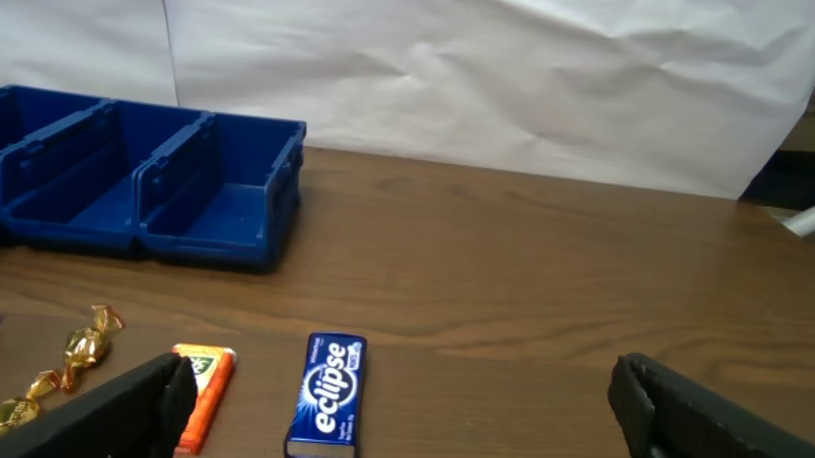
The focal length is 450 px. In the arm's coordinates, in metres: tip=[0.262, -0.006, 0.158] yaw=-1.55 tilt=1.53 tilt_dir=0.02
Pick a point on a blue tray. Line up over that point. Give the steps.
Blue tray: at (189, 172)
Where the gripper would land: below the image
Gap right in the image ~ -0.189 m
Gap up in the image ~ 0.292 m
Image right, in the arm's axes = (cos(yaw), sin(yaw)) = (cos(-1.55), sin(-1.55)) = (0.021, -1.000)
Image up, in the arm's axes = (-sin(yaw), cos(yaw)) = (1.000, 0.021)
Move = gap right * image right + gap up * image up = -0.189 * (0.021, -1.000) + 0.292 * (1.000, 0.021) = (0.288, 0.195) m
Target = tip + move = (0.262, -0.006) + (0.288, 0.195) = (0.550, 0.189) m
Length of the move = sqrt(0.288**2 + 0.195**2) = 0.348 m
Lined up before the move (within 0.02 m)? 0.348 >= 0.02, so no
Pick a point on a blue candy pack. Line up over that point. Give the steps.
Blue candy pack: at (323, 432)
Where the gripper would land: below the image
Gap right in the image ~ -0.028 m
Gap up in the image ~ 0.072 m
Image right, in the arm's axes = (cos(yaw), sin(yaw)) = (cos(-1.55), sin(-1.55)) = (0.021, -1.000)
Image up, in the arm's axes = (-sin(yaw), cos(yaw)) = (1.000, 0.021)
Move = gap right * image right + gap up * image up = -0.028 * (0.021, -1.000) + 0.072 * (1.000, 0.021) = (0.071, 0.030) m
Target = tip + move = (0.262, -0.006) + (0.071, 0.030) = (0.333, 0.024) m
Length of the move = sqrt(0.071**2 + 0.030**2) = 0.077 m
Lined up before the move (within 0.02 m)? 0.077 >= 0.02, so no
